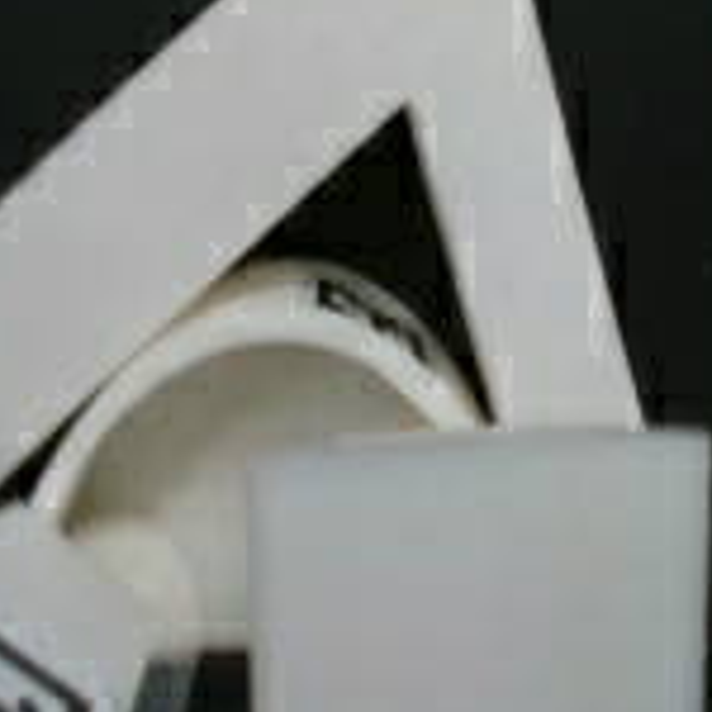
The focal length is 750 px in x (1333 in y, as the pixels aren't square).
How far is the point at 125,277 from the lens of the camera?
4.60 inches

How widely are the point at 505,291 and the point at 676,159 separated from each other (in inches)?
2.00

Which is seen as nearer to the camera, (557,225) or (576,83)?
(557,225)

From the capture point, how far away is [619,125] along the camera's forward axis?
0.471ft

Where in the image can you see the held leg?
(486, 643)

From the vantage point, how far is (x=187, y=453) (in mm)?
143

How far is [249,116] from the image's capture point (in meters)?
0.114

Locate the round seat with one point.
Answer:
(272, 429)

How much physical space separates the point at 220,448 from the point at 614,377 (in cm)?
7.2

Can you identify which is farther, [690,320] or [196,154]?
[690,320]

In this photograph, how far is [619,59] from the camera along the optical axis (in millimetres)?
142

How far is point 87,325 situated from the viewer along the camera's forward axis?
118 mm

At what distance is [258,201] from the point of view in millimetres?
115

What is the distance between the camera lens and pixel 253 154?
0.115m

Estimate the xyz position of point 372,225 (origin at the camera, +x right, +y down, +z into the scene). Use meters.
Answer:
(0.003, -0.014, 0.146)

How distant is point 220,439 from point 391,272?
37 mm

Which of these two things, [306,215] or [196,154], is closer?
[196,154]

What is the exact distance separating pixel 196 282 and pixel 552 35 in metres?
0.073

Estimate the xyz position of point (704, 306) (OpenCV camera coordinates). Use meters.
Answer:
(0.070, -0.006, 0.147)
